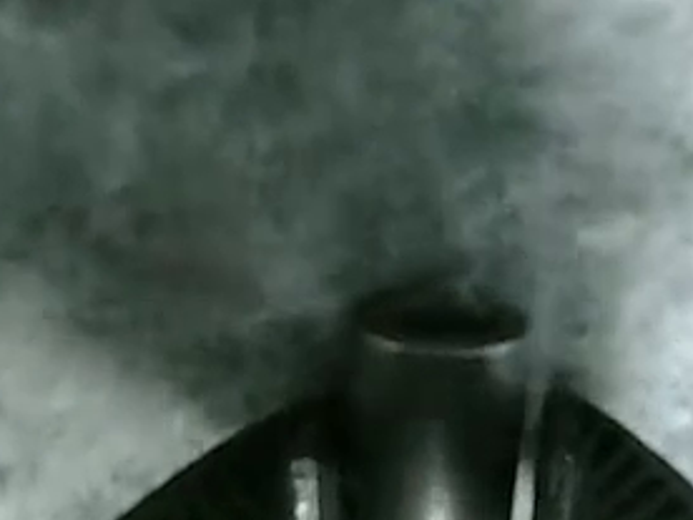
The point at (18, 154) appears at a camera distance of 113 mm.
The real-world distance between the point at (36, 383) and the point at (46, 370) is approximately 2 mm.
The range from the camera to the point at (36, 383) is 120 mm.
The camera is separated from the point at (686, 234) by 114 mm.
